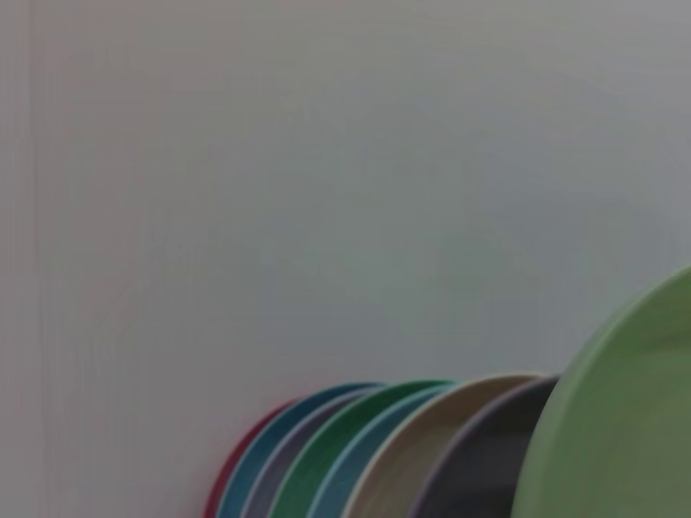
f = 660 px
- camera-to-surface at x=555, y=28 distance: 19.6 in
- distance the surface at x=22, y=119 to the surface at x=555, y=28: 15.0 in
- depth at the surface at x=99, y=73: 17.3 in
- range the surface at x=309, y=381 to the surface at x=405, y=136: 7.3 in
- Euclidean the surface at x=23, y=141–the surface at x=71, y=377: 6.0 in
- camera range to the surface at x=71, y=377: 16.3 in
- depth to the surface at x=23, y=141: 16.7 in
